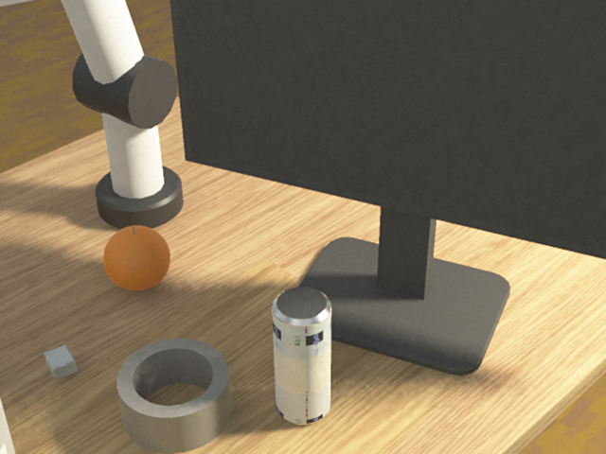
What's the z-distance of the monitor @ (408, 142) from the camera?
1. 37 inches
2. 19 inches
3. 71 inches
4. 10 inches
1
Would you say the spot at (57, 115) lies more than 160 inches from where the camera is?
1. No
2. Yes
1
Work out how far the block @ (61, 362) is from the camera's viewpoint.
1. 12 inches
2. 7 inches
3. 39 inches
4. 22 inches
3
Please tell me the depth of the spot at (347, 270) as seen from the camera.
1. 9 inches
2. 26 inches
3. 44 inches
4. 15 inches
3
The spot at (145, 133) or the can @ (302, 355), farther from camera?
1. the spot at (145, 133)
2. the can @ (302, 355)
1
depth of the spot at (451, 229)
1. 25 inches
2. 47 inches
2
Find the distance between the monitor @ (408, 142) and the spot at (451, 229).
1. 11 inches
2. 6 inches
1
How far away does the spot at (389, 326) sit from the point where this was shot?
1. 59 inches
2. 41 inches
2
